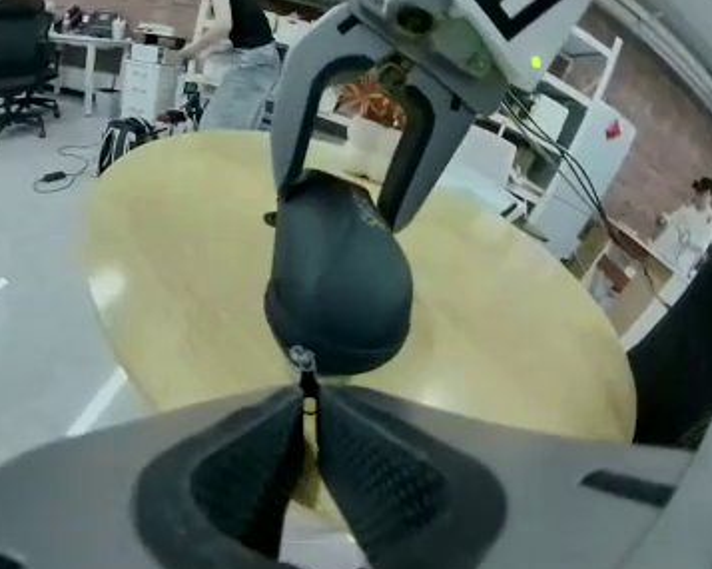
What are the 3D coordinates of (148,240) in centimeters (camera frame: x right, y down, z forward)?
(-12.5, -2.4, 15.4)

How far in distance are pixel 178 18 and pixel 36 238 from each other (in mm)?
2552

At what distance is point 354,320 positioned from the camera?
0.407 feet

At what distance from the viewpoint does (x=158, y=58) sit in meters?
1.700

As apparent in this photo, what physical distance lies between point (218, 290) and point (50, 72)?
3268mm

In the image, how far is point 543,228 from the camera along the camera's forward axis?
2.343 m

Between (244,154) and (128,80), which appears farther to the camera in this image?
(128,80)

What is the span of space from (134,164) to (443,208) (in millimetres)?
414

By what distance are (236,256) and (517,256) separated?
0.360 meters

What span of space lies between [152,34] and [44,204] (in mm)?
1900

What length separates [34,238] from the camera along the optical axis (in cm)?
82.4

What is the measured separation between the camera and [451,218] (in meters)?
0.419

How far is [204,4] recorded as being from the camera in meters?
1.393

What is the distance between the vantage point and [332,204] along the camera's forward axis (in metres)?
0.147

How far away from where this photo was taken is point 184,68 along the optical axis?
1.982 meters

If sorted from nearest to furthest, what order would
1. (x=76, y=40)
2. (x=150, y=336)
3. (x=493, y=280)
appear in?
(x=150, y=336)
(x=493, y=280)
(x=76, y=40)

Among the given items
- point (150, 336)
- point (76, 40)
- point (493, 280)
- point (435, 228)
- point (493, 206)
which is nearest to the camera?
point (150, 336)

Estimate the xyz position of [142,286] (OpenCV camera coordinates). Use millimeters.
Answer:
(-106, 4, 128)

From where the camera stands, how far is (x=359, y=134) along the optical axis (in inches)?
14.77

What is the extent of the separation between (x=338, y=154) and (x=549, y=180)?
7.734ft

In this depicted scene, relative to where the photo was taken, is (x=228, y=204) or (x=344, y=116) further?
(x=344, y=116)

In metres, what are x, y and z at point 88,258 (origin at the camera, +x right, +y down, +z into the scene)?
(-0.143, -0.009, 0.125)

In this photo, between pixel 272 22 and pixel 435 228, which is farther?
pixel 272 22
